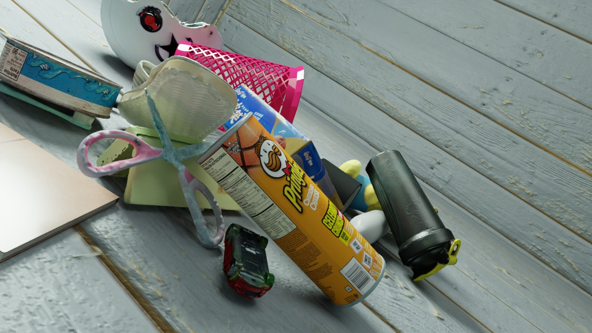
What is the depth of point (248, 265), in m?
0.383
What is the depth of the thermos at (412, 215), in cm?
73.9
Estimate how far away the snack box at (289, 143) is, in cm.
64.6
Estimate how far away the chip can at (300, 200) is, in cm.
44.5
